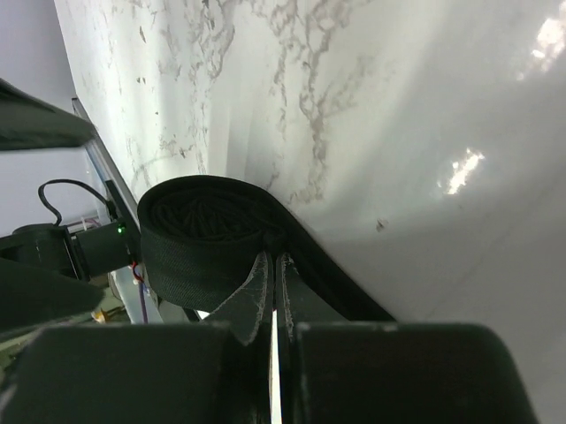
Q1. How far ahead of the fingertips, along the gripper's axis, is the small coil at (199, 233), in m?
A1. 0.006 meters

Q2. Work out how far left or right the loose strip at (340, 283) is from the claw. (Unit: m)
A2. right by 0.024 meters

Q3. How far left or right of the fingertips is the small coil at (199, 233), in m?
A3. left by 0.032 meters

